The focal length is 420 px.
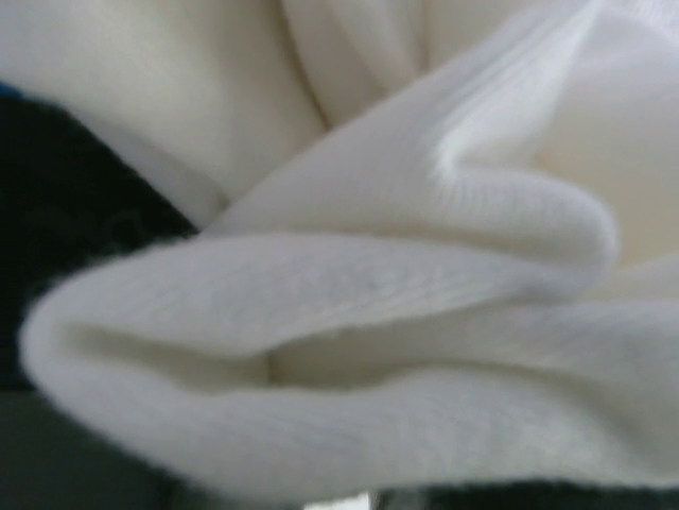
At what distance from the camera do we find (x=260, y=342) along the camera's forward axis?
62 mm

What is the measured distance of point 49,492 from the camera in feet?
0.10
